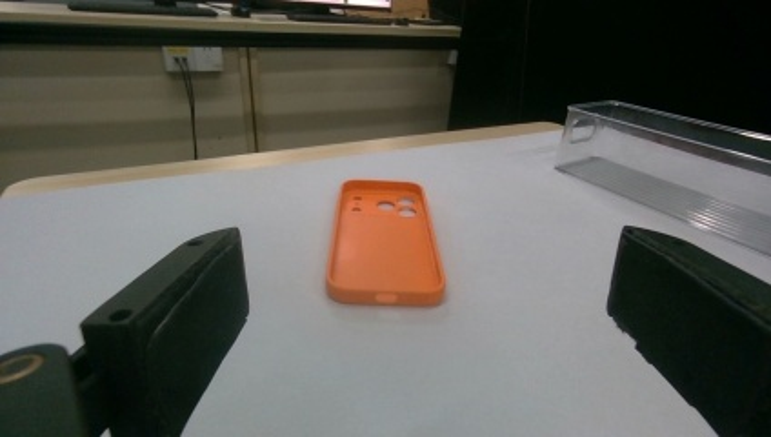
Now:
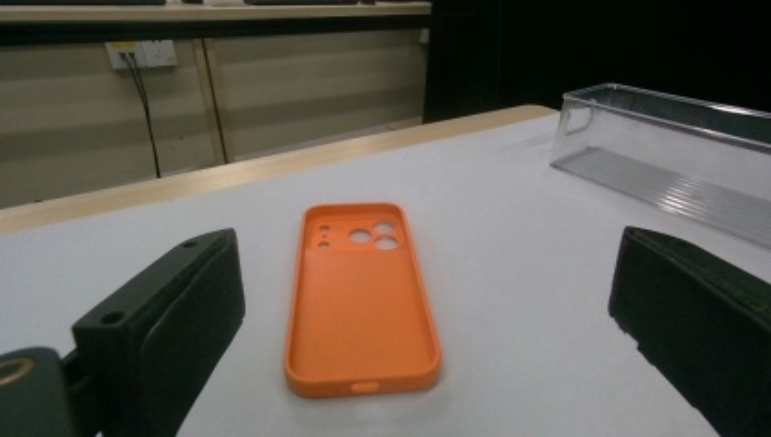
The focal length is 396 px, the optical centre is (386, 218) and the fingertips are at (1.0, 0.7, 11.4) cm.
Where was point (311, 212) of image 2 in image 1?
[347, 184]
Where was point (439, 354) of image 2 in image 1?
[444, 282]
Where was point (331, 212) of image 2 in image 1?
[364, 186]
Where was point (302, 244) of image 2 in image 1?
[340, 207]
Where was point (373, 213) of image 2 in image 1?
[398, 190]
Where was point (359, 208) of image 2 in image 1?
[386, 185]
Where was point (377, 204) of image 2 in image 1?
[402, 183]
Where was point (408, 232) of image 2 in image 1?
[426, 207]
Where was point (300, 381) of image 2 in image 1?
[338, 288]
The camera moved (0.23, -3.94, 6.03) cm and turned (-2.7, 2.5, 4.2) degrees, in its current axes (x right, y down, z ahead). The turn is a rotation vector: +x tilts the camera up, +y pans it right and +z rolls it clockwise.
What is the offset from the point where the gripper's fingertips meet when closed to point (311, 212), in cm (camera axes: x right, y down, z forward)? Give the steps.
In image 1: (347, 184)
Lens distortion: small
Without the rotation = (347, 184) rotated by (2.7, -2.5, -4.2) degrees = (326, 169)
Shift in y = 169 - 212 = -43 px
Pixels from centre = 169 - 218 = -49 px
Depth = (focal length * move down - pixels from centre * move ahead) / shift = (396 * (-3.94) - (-49) * 6.03) / (-43) = (-1560.24 - (-295.47)) / (-43) = -1264.77 / (-43) = 29.4 cm
Right of the camera = (x - centre x) * depth / focal length = (311 - 386) * 29.4 / 396 = -5.6 cm
Down from the camera = (y - centre y) * depth / focal length = (212 - 218) * 29.4 / 396 = -0.4 cm
From the fingertips = (right, down, depth) - fingertips = (-5.6, -0.4, 29.4) - (1.0, 0.7, 11.4) = (-6.6, -1.1, 18.0) cm
Between the fingers? no
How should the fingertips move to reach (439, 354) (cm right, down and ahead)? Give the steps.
In image 1: (444, 282)
Lens distortion: small
Without the rotation = (444, 282) rotated by (2.7, -2.5, -4.2) degrees = (430, 259)
Shift in y = 259 - 354 = -95 px
Pixels from centre = 259 - 218 = 41 px
Depth = (focal length * move down - pixels from centre * move ahead) / shift = (396 * (-3.94) - 41 * 6.03) / (-95) = (-1560.24 - 247.23) / (-95) = -1807.47 / (-95) = 19.0 cm
Right of the camera = (x - centre x) * depth / focal length = (439 - 386) * 19.0 / 396 = 2.5 cm
Down from the camera = (y - centre y) * depth / focal length = (354 - 218) * 19.0 / 396 = 6.5 cm
From the fingertips = (right, down, depth) - fingertips = (2.5, 6.5, 19.0) - (1.0, 0.7, 11.4) = (1.5, 5.8, 7.6) cm
Between the fingers? no
